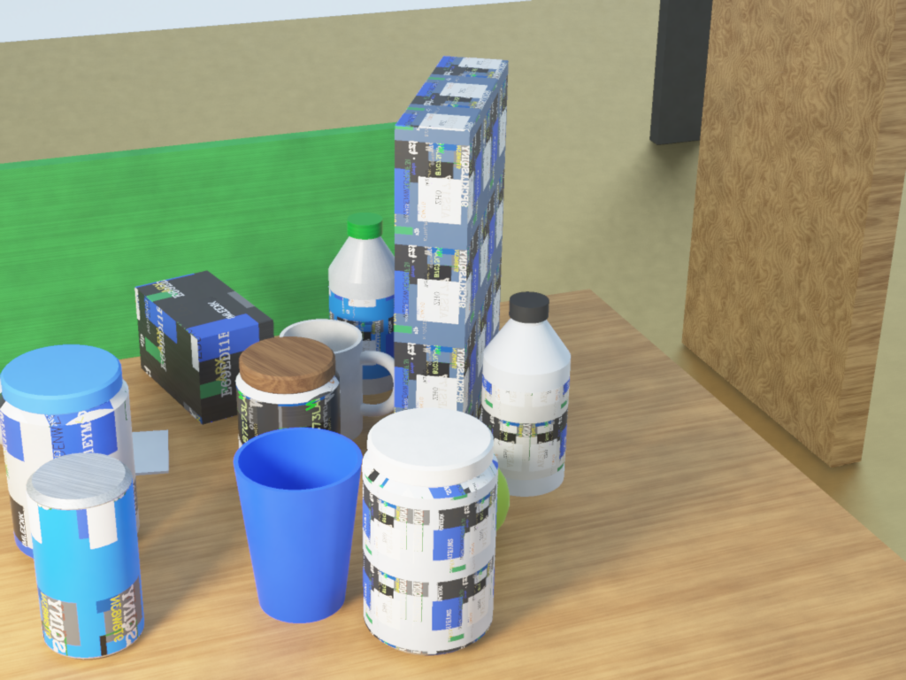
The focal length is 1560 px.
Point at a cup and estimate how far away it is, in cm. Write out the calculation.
Position in the image: (299, 521)
Edge pixels: (297, 428), (297, 622)
Size in the image = 622 - 428 = 194 px
True size ~ 13.2 cm
Distance from the camera = focal length * true size / size in the image = 1560 * 13.2 / 194 = 106.1 cm
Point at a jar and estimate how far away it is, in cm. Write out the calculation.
Position in the image: (429, 530)
Edge pixels: (430, 408), (430, 654)
Size in the image = 654 - 408 = 246 px
True size ~ 16.0 cm
Distance from the camera = focal length * true size / size in the image = 1560 * 16.0 / 246 = 101.5 cm
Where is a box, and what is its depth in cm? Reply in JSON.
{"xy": [449, 234], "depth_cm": 112.8}
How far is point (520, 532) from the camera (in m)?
1.162
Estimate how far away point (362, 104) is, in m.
4.857
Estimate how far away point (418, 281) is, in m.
1.149
